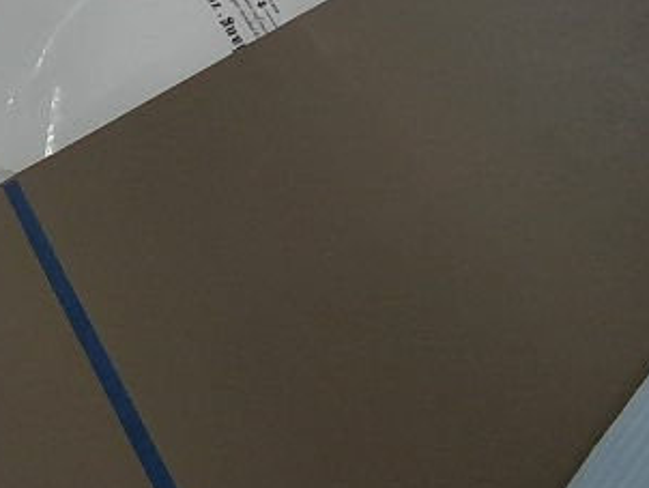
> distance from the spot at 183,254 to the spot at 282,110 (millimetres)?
111
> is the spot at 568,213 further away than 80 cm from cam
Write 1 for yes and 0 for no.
0
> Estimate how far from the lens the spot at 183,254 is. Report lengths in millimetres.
567
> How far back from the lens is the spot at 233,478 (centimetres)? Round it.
50
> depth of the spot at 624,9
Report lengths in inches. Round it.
24
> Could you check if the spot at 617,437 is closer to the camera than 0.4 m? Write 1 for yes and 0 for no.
0
